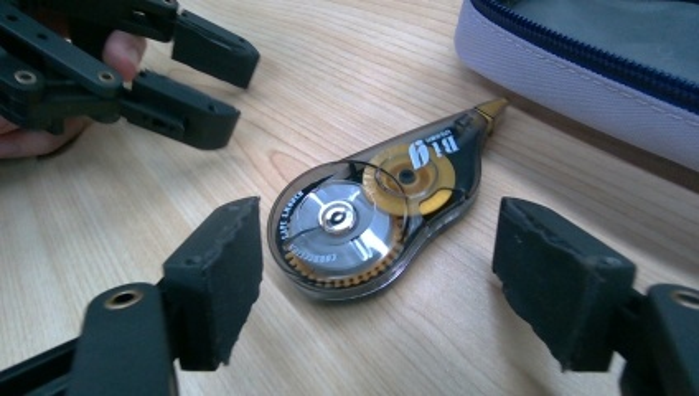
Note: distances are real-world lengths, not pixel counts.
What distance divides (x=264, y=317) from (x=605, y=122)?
120 millimetres

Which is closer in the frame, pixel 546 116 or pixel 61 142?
pixel 546 116

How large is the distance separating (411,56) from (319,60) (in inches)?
1.98

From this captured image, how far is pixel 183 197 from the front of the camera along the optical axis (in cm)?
15.6

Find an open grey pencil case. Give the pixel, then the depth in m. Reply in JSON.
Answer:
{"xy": [577, 75], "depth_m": 0.100}

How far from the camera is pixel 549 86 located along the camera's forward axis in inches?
4.37

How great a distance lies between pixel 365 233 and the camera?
10.9 cm

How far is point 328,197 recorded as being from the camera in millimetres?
117

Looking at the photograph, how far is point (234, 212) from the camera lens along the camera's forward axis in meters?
0.085

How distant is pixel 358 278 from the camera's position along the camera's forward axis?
0.104 m

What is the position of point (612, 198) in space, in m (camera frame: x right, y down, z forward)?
(0.085, 0.000, 0.115)

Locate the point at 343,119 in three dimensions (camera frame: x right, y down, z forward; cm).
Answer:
(-0.2, -3.6, 16.4)

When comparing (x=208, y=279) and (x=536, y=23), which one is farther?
(x=536, y=23)

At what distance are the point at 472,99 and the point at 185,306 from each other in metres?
0.136

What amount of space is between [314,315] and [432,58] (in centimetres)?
13.4

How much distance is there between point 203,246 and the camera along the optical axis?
7.0 centimetres

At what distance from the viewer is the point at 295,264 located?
105mm

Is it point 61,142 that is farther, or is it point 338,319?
point 61,142

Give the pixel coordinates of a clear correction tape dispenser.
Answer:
(371, 223)
